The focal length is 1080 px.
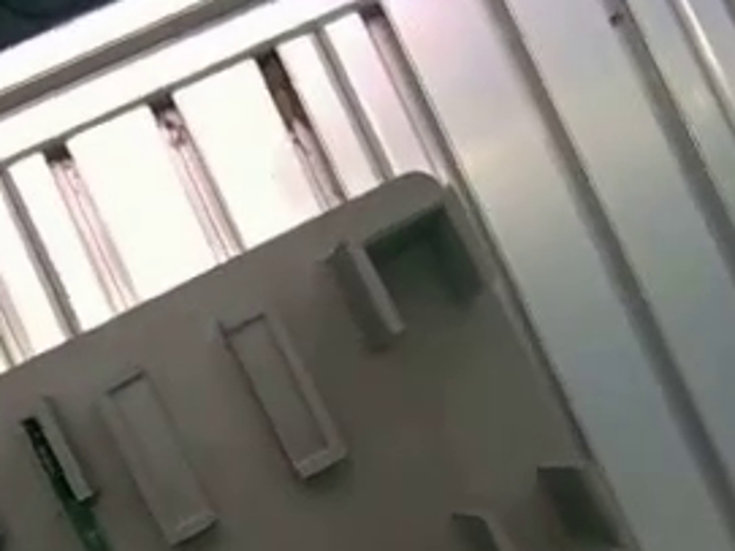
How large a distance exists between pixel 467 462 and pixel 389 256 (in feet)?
0.24

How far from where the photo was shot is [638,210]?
1.279 feet

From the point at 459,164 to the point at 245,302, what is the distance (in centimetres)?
9.1

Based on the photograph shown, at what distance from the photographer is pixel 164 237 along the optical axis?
363 mm

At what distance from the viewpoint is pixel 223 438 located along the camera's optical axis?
0.35 metres

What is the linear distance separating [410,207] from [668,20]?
0.439 ft

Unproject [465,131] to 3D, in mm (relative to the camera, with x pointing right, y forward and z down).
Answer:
(32, 385, -48)

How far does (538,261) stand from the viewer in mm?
381

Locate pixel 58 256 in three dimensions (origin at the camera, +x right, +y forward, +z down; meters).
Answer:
(-0.104, 0.357, -0.007)

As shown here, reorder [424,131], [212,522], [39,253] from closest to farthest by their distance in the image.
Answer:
[212,522]
[39,253]
[424,131]

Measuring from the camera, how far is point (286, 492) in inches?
13.69

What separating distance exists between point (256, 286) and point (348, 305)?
1.22 inches

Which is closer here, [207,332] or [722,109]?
[207,332]

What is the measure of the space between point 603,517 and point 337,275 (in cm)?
11.1

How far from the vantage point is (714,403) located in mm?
383

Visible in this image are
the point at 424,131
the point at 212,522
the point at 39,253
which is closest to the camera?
the point at 212,522

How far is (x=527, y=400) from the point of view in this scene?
0.36 m

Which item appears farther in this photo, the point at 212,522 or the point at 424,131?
the point at 424,131

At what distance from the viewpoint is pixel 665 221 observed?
1.282 feet

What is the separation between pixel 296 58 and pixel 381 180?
0.05m

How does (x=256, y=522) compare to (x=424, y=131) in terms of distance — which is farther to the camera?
(x=424, y=131)

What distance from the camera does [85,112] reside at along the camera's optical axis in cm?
36.5

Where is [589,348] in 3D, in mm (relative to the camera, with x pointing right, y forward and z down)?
(75, 379, 26)
